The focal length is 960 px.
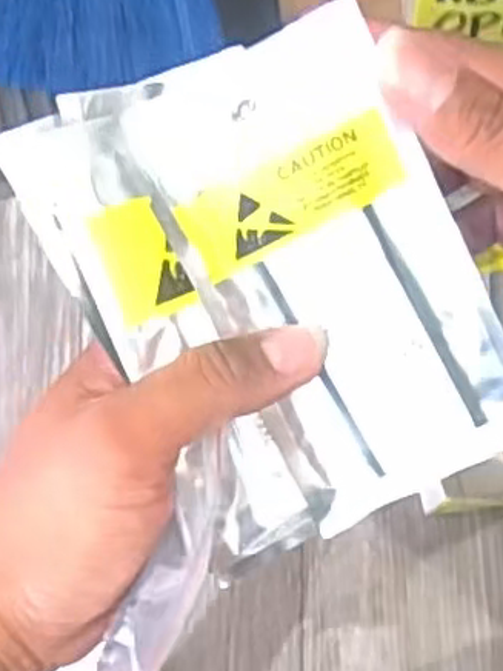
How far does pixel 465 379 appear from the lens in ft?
0.943

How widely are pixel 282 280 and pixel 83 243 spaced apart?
57 millimetres

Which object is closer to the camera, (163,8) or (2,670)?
(2,670)

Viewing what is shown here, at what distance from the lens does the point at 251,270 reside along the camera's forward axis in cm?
28.3

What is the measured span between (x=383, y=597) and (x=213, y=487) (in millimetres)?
356

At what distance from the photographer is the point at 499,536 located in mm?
609

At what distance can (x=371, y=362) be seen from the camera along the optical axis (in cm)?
28.9

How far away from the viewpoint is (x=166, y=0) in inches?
26.25

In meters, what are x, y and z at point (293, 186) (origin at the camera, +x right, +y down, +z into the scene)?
(0.012, -0.042, 0.277)

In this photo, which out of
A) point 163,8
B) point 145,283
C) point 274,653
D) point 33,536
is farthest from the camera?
point 163,8

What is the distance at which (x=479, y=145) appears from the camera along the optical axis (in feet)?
0.815

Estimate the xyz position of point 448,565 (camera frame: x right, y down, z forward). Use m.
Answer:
(0.129, 0.151, 0.609)

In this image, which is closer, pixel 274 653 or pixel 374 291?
pixel 374 291

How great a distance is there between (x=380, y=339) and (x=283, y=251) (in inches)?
1.55

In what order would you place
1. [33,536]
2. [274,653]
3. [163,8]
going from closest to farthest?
1. [33,536]
2. [274,653]
3. [163,8]

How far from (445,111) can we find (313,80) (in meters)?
0.041

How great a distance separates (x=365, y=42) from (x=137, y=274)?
0.090m

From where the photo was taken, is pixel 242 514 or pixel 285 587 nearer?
pixel 242 514

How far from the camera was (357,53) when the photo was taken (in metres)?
0.269

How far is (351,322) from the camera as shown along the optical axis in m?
0.287

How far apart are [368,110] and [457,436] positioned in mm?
101

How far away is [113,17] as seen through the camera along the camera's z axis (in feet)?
2.178

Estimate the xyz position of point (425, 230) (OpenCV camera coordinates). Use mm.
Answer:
(51, -31, 281)
